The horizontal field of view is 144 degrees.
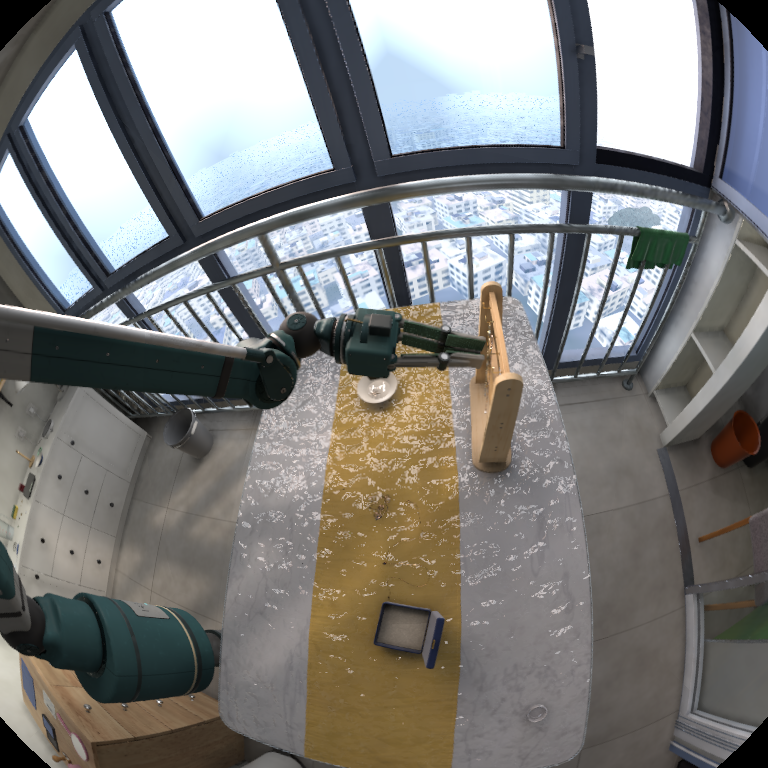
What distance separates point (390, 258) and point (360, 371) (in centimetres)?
66.7

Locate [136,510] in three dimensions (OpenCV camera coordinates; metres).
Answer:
(-1.823, 0.932, 1.600)

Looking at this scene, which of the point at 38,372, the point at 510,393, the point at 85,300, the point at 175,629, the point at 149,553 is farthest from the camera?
the point at 149,553

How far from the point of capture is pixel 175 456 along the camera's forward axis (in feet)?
5.96

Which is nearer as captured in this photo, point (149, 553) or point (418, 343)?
point (418, 343)

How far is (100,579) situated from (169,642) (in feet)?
5.80

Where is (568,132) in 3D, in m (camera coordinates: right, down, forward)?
(0.536, -0.731, 0.558)

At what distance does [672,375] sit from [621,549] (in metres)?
0.95

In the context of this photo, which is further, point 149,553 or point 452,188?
point 149,553

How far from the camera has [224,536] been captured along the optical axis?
1402mm

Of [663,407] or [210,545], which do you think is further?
[210,545]

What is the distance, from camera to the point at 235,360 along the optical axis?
1.335ft

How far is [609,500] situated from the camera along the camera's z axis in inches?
42.89

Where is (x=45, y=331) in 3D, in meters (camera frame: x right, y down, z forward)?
(-0.359, -0.056, 0.177)

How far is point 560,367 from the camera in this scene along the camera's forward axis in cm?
144.7

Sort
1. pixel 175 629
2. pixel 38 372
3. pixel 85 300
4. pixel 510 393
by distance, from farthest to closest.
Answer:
1. pixel 85 300
2. pixel 175 629
3. pixel 510 393
4. pixel 38 372

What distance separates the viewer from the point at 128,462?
5.581 feet

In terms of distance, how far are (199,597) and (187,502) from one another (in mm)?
620

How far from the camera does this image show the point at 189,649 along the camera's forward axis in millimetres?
460

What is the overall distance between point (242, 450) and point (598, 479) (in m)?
1.98

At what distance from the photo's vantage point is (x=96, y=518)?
129.4 centimetres

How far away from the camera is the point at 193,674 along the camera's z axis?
0.42 meters

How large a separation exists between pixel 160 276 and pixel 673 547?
8.370 ft
